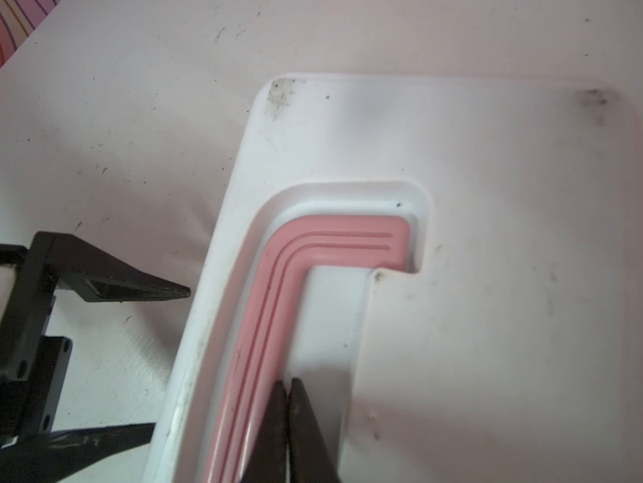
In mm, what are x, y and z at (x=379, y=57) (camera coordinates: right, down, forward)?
(54, -169, 274)

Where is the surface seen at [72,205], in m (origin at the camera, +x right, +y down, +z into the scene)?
(-0.279, -0.038, 0.266)

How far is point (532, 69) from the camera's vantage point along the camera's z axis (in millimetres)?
255

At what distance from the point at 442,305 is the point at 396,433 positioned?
0.036m

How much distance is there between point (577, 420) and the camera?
0.076 m

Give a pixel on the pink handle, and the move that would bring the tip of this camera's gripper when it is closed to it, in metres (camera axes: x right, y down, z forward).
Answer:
(276,288), offset (-0.003, -0.034, 0.007)

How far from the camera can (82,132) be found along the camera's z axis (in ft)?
0.956

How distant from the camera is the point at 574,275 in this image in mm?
87

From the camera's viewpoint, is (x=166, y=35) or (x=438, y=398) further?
(x=166, y=35)

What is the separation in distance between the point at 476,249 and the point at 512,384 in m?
0.035

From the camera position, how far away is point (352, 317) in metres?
0.094

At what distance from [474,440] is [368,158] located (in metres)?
0.083

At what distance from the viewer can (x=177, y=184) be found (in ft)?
0.848

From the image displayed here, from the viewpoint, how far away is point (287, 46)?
29.0 centimetres

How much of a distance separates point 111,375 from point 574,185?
316mm

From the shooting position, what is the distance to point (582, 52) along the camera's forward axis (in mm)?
255

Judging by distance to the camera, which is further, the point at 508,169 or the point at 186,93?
the point at 186,93

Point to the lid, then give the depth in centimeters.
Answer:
(498, 209), 9.3 centimeters

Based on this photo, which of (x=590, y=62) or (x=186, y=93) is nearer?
(x=590, y=62)
